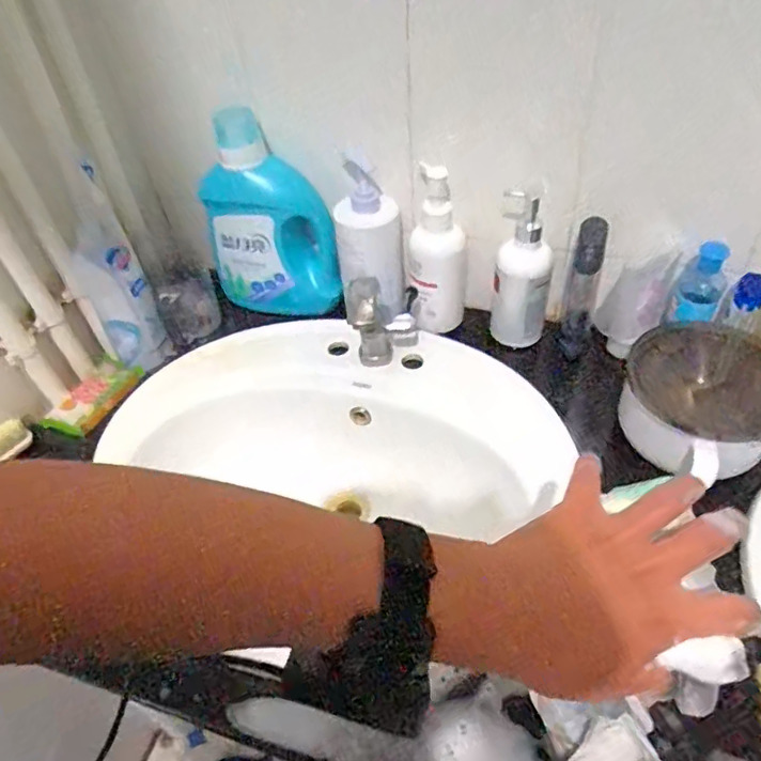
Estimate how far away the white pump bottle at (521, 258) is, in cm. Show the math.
Endpoints: (534, 186), (513, 348)
True span ≈ 19.9 cm
Span in pixels = √((534 - 513)² + (348 - 186)²) = 163 px
Focal length ≈ 610 px
Distance = focal length × true span / span in pixels = 610 × 19.9 / 163 = 74.5 cm
